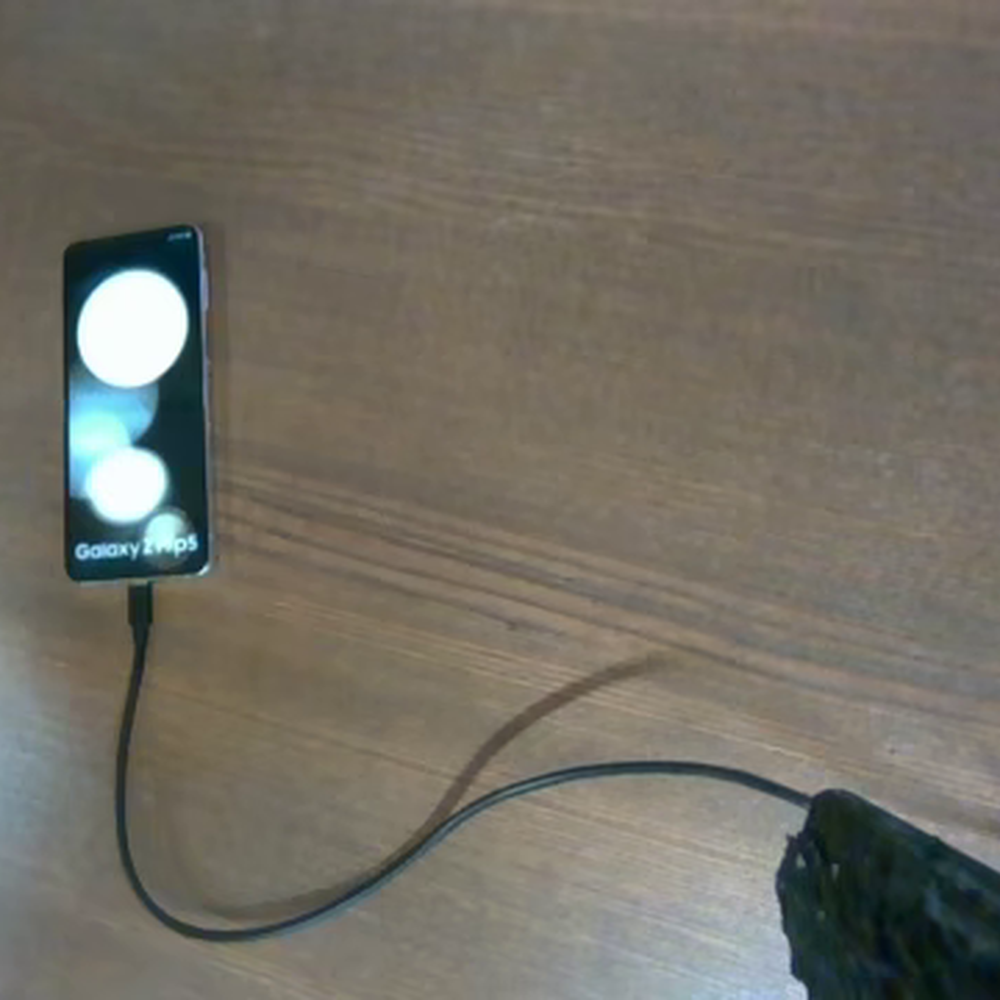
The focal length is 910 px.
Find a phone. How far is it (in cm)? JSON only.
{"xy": [137, 276], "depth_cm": 42.5}
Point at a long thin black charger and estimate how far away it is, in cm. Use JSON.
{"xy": [679, 768], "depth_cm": 35.1}
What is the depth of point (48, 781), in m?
0.403
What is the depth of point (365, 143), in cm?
42.2
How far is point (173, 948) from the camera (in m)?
0.381
